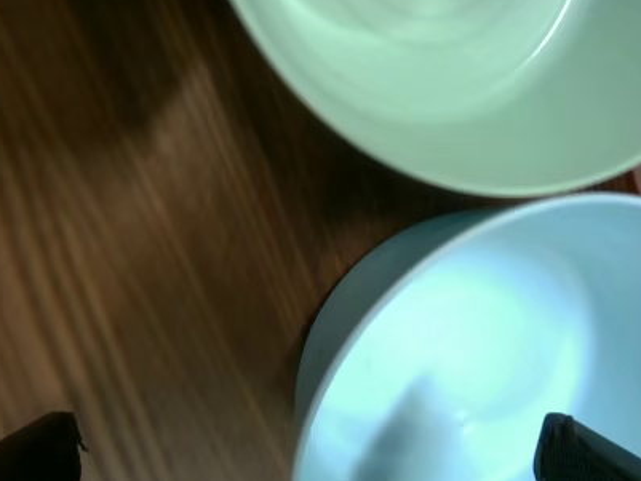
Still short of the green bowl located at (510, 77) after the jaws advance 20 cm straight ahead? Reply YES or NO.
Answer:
NO
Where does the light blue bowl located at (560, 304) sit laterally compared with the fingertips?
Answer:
right: 7.6 cm
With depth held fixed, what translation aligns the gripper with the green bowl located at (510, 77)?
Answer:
right: 5.4 cm, up: 5.4 cm
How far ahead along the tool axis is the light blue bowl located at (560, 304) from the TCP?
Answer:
about 6.4 cm
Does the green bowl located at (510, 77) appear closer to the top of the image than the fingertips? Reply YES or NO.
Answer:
YES
